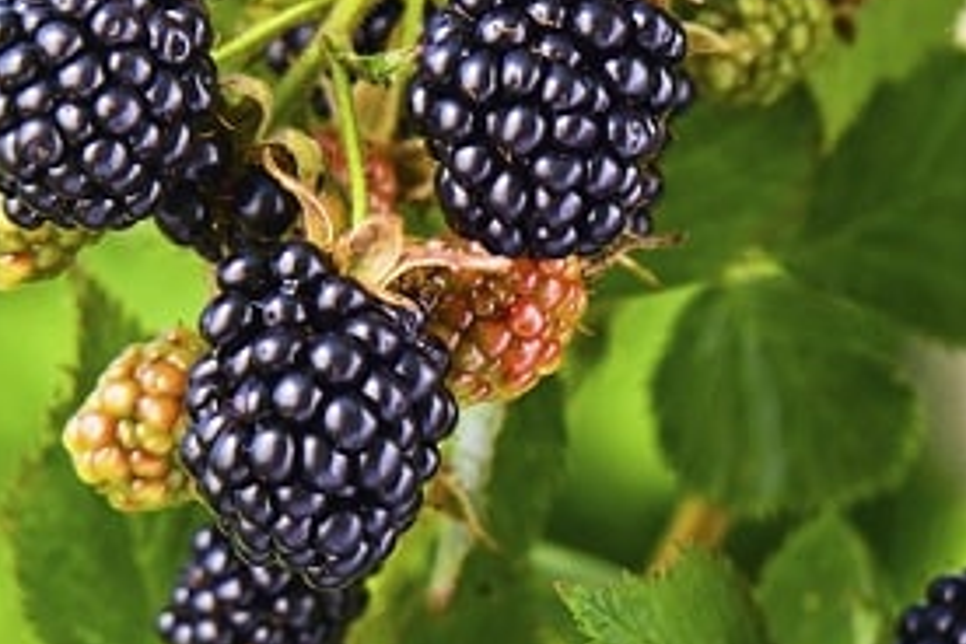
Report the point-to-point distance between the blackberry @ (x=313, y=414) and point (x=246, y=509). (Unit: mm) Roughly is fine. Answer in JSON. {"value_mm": 10}
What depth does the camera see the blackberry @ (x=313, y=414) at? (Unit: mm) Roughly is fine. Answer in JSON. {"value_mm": 305}
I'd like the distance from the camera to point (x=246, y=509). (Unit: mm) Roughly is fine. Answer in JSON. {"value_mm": 309}
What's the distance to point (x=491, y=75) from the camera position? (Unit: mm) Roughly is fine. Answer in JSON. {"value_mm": 313}
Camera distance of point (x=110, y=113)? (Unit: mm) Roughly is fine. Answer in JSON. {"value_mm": 307}
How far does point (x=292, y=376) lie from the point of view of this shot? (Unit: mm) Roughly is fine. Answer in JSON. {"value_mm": 307}
